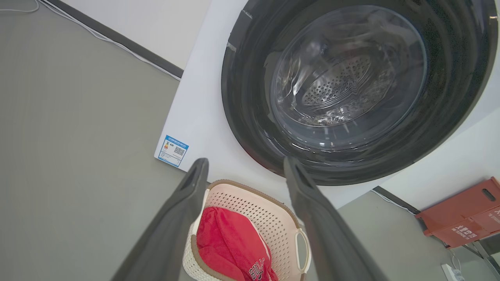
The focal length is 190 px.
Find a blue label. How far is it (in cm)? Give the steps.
Position in the image: (172, 145)
Edge pixels: (161, 146), (183, 157)
Span in the image = sqrt((183 - 161)^2 + (157 - 146)^2) = 25 px
Actual span ≈ 7.2 cm
Distance = focal length * actual span / span in the image = 190 * 7.2 / 25 = 54.7 cm
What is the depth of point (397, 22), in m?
0.321
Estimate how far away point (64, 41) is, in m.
0.768
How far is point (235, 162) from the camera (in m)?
0.562
